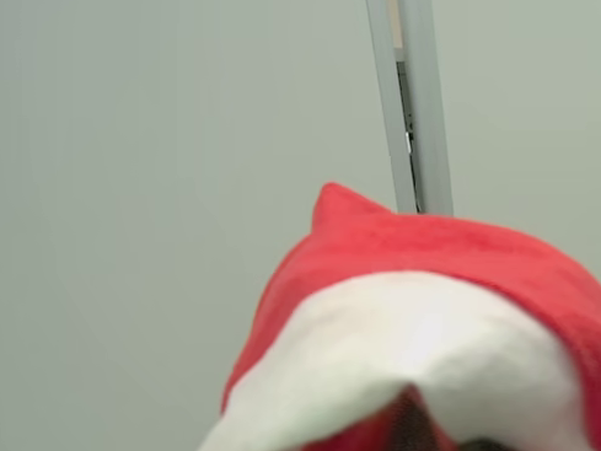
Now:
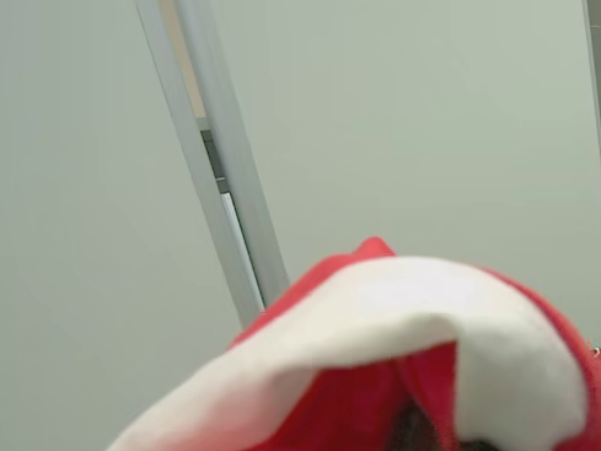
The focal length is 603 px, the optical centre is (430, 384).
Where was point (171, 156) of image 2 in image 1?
[362, 85]
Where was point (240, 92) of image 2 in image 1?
[434, 27]
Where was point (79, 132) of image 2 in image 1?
[283, 51]
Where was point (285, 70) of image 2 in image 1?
[481, 8]
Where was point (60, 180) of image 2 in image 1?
[261, 97]
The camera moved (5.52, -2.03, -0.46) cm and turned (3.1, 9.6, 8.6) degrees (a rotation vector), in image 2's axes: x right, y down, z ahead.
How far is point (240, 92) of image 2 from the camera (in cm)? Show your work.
Same point in image 1: (434, 27)
Lens distortion: too large to triangulate
Depth ≈ 71.4 cm
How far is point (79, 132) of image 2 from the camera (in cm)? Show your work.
Same point in image 1: (283, 51)
Lens distortion: too large to triangulate
Depth ≈ 58.9 cm
